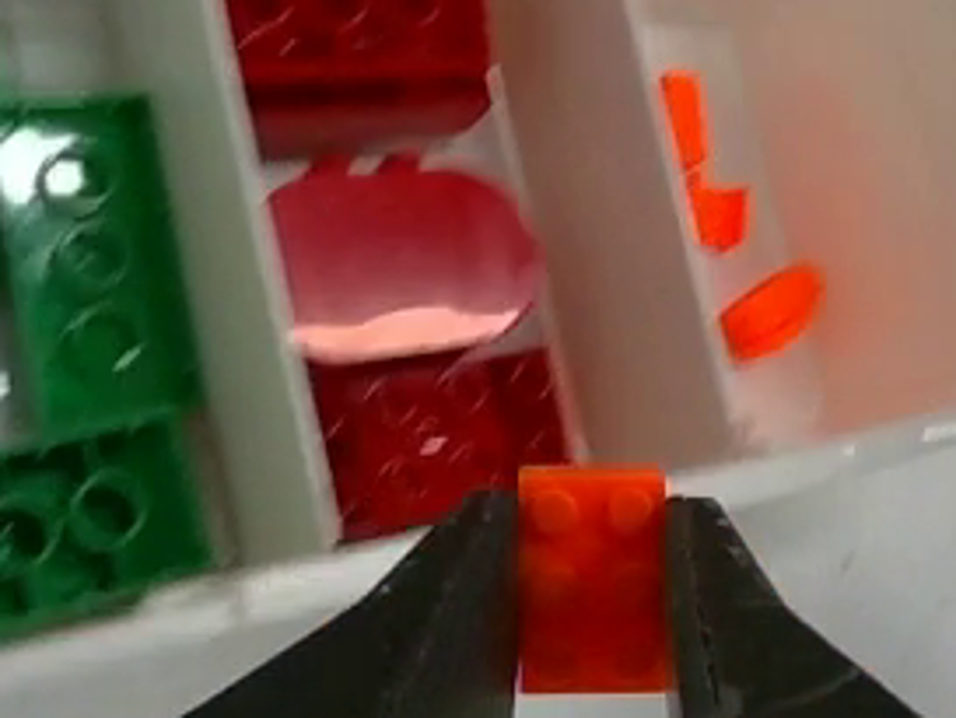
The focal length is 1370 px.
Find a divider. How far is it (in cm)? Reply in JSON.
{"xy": [173, 33], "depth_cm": 24.8}
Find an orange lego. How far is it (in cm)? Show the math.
Pixel: (593, 523)
Edges: (595, 471), (595, 691)
Size in pixels = 691 − 471 = 220 px
Actual size ≈ 2.3 cm
Distance = focal length × actual size ÷ size in pixels = 1370 × 2.3 ÷ 220 = 14.3 cm
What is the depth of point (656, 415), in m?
0.292
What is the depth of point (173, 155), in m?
0.262
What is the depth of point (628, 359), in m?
0.298
